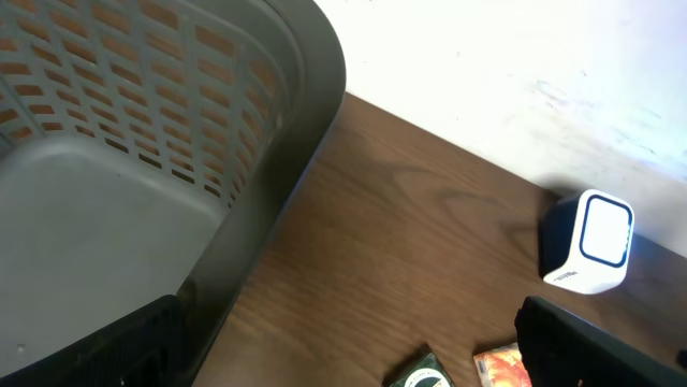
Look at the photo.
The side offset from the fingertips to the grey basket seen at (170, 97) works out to 13.1cm to the left.
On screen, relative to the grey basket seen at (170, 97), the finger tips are lower.
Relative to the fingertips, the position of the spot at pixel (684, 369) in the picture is lower.
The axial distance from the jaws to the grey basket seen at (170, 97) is 19.3cm.
